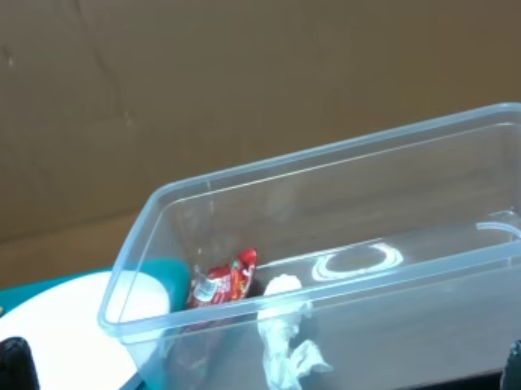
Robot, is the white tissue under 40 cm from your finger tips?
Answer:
Yes.
